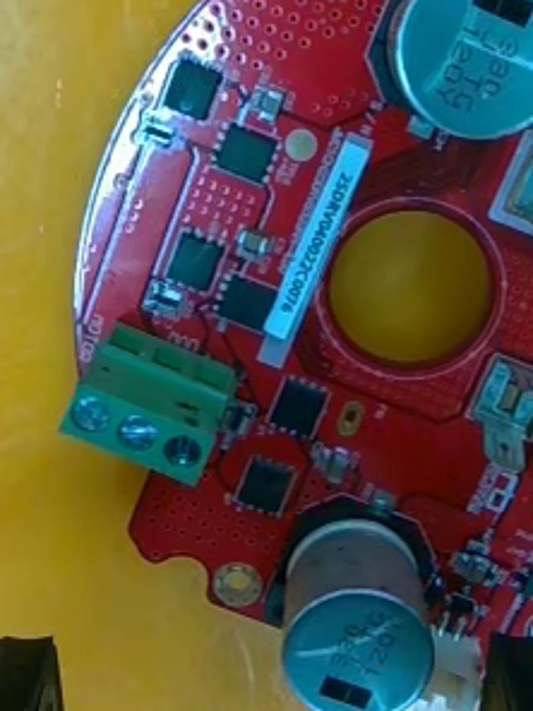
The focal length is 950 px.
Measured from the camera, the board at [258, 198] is 10.3 cm away.
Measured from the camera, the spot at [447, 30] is 8.0 cm away.
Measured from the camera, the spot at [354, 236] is 10.4 cm away.
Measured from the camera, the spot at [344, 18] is 9.6 cm away.
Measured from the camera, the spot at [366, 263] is 10.8 cm away.
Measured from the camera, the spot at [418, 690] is 10.3 cm away.
